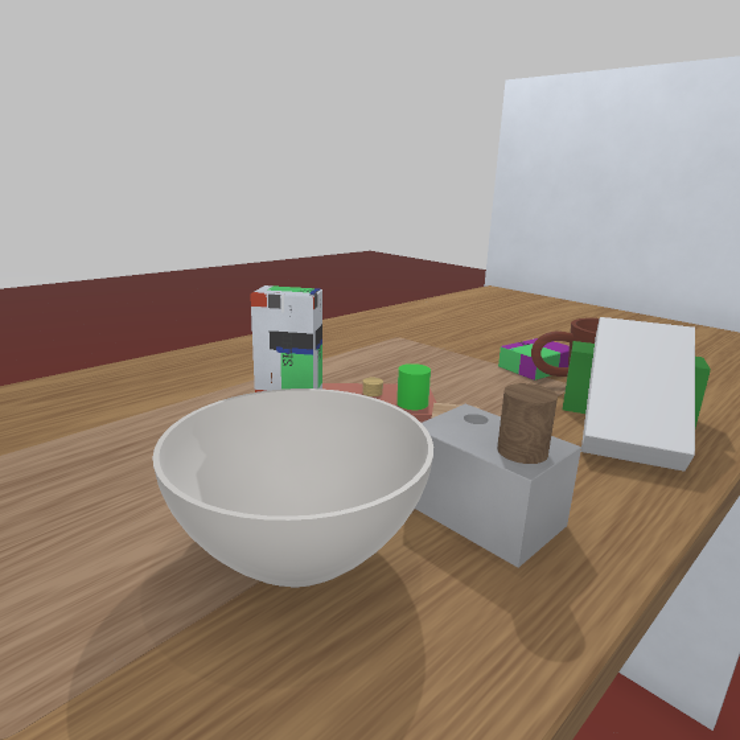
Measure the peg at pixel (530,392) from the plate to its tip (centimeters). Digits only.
4
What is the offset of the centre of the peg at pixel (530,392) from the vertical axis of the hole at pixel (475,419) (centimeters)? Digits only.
5
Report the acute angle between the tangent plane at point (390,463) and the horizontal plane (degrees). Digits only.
63
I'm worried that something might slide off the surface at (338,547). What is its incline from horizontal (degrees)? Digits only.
71
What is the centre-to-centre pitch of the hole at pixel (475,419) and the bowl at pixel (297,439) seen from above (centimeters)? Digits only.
13
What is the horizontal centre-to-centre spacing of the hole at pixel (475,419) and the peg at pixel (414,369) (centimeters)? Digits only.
12
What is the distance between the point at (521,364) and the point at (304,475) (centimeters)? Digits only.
33
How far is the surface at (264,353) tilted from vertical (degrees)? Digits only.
0
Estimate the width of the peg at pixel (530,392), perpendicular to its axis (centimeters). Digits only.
3
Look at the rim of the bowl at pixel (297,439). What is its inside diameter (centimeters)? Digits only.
13
